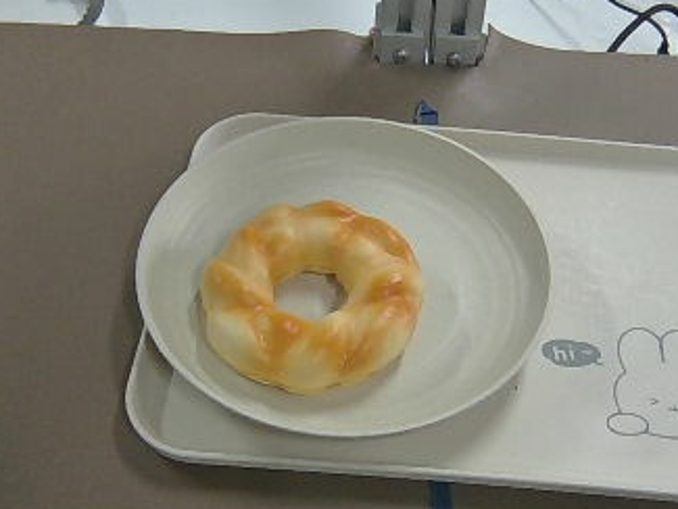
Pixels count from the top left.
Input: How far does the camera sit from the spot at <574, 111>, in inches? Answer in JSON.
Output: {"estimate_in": 23.0}
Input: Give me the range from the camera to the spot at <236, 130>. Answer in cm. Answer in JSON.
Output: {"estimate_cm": 55.5}
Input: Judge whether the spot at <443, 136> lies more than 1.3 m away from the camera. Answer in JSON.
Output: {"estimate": false}
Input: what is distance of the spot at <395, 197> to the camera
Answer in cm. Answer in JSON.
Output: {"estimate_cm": 52.3}
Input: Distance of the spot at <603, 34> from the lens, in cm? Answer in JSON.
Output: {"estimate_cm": 81.1}
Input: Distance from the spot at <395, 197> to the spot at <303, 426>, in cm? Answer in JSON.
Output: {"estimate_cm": 15.6}
